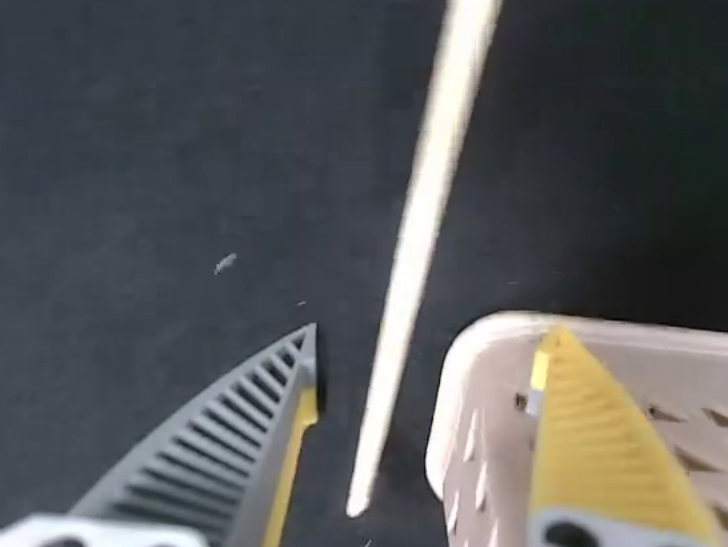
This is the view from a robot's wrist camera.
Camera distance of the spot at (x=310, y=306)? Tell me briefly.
That's 17.5 cm.
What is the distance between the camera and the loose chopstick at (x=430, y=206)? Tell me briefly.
The loose chopstick at (x=430, y=206) sits about 16.1 cm away.
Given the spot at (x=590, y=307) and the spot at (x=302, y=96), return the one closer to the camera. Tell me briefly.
Should be the spot at (x=302, y=96).
